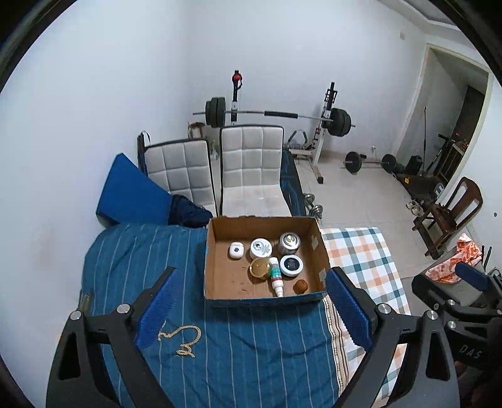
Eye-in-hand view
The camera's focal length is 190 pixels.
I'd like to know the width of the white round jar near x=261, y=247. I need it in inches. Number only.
2.8
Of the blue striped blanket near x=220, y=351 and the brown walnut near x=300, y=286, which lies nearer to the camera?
blue striped blanket
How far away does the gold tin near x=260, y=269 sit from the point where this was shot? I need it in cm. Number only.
54.9
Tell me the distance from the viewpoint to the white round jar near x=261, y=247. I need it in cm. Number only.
59.7
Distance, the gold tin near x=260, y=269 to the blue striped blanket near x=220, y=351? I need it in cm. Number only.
26.8
